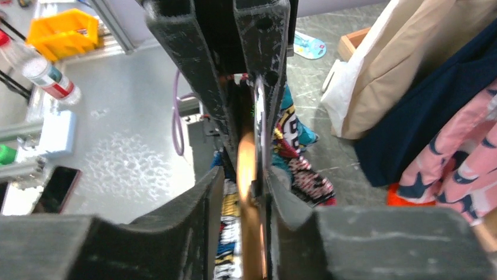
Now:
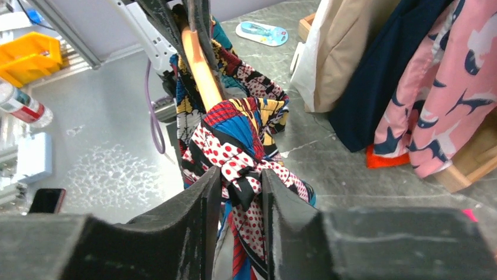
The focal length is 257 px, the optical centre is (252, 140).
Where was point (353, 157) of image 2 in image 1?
[373, 192]
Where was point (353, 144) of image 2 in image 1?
[376, 178]
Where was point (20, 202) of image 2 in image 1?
[39, 176]
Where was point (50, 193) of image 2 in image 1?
[67, 173]
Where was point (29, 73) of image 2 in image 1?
[65, 49]
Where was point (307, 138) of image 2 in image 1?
[328, 162]
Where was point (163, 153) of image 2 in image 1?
[181, 153]
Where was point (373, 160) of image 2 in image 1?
[395, 200]
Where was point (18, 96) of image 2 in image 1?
[51, 72]
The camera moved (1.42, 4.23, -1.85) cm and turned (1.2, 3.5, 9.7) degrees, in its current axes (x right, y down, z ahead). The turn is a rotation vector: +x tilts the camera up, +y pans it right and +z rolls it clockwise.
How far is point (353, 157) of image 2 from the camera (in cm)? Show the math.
Same point in image 1: (373, 192)
Lens distortion: small
Corrected for the turn = (373, 192) rotated by (-1.2, -3.5, -9.7) degrees = (362, 177)
Parallax in y = 177 - 157 = 20 px
Pixels from centre = 177 - 140 = 37 px
Depth = (focal length * move down - pixels from centre * move ahead) / parallax = (257 * 4.23 - 37 * (-1.85)) / 20 = (1087.11 - (-68.45)) / 20 = 1155.56 / 20 = 57.8 cm
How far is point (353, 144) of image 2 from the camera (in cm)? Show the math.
Same point in image 1: (376, 178)
Lens distortion: small
Corrected for the turn = (376, 178) rotated by (-1.2, -3.5, -9.7) degrees = (362, 163)
Parallax in y = 163 - 144 = 19 px
Pixels from centre = 163 - 140 = 23 px
Depth = (focal length * move down - pixels from centre * move ahead) / parallax = (257 * 4.23 - 23 * (-1.85)) / 19 = (1087.11 - (-42.55)) / 19 = 1129.66 / 19 = 59.5 cm
